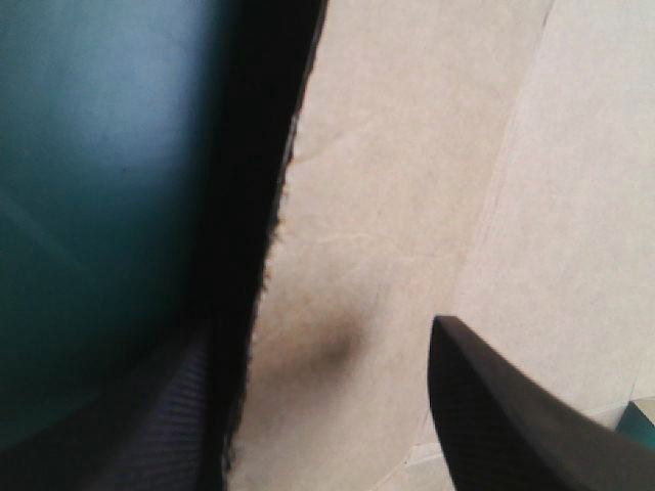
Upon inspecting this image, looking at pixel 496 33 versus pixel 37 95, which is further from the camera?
pixel 496 33

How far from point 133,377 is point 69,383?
4.0 cm

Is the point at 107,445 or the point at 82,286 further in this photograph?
the point at 82,286

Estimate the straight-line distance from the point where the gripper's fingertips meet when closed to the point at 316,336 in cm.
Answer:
1.0

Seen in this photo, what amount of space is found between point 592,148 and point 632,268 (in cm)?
8.4

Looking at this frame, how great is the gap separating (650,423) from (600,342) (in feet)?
0.25

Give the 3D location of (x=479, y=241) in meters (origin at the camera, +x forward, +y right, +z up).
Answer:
(0.181, 0.056, -0.008)

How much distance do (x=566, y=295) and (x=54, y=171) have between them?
8.10 inches

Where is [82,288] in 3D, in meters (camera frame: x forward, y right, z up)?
(0.112, -0.053, -0.015)

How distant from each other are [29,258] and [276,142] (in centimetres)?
6.0

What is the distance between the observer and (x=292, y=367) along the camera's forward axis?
125 mm

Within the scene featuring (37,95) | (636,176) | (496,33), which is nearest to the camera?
(37,95)

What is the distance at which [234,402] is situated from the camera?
116 mm

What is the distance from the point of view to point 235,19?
0.369ft

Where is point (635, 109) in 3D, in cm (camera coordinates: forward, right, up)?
(21.1, 12.8, 4.6)

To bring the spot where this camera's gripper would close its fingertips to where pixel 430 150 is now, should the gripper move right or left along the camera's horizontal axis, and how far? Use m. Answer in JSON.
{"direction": "right", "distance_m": 0.029}

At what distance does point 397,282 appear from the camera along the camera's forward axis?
0.15 m

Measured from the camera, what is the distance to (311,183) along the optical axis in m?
0.11

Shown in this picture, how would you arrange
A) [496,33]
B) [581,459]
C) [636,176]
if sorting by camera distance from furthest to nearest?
1. [636,176]
2. [496,33]
3. [581,459]

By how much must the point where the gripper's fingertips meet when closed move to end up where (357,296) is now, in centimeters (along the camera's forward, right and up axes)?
(1.8, 0.8, 1.1)

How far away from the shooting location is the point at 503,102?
162mm

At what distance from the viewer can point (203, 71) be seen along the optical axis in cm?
11.2

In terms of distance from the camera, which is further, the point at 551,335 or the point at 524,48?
the point at 551,335

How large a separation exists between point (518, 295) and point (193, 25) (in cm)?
15.9

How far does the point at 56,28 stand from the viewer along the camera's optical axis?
9.6cm

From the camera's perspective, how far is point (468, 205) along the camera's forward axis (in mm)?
167

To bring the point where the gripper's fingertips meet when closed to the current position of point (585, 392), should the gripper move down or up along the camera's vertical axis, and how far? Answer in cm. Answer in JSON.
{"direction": "down", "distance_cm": 5.7}
